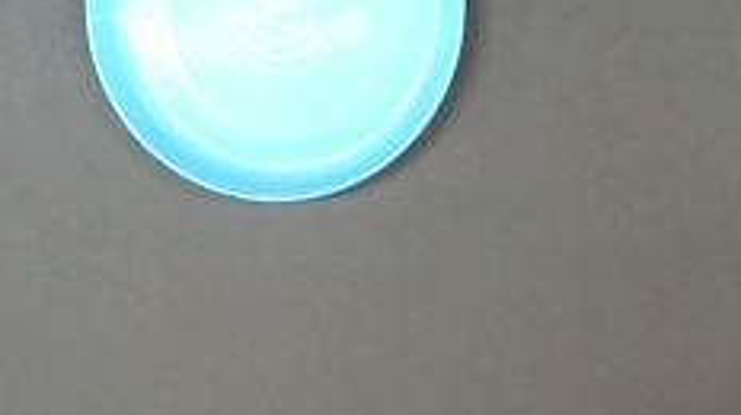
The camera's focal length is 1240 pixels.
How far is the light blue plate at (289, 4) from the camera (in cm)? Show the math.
Real size ~ 18.3 cm
Endpoints: (87, 4), (464, 4)
Size in pixels = 464 - 87 = 377 px
Depth = focal length * real size / size in pixels = 1240 * 18.3 / 377 = 60.2 cm
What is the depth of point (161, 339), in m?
0.640
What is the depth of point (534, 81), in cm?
60.7
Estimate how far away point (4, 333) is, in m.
0.645
